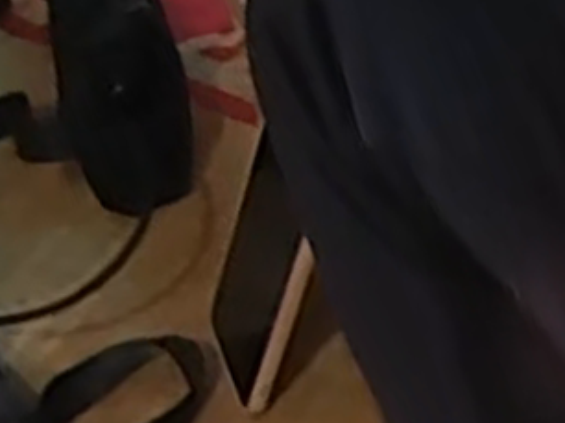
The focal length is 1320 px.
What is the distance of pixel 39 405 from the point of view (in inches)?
27.55

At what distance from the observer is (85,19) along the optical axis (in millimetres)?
707

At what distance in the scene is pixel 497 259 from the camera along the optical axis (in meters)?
0.389

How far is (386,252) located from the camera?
0.399 m

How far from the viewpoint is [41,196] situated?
798mm

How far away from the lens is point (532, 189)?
0.378 m

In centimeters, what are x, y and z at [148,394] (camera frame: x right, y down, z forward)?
(-7.1, 9.7, 71.1)

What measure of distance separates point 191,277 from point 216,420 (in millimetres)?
104

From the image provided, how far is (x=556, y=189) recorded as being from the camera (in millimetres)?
378

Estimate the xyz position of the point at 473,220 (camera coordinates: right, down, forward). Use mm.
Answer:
(56, 3, 384)

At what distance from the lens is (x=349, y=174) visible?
388mm

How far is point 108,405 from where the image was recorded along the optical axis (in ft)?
2.333

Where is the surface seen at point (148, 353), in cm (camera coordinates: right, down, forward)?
(-7.3, 7.7, 72.7)
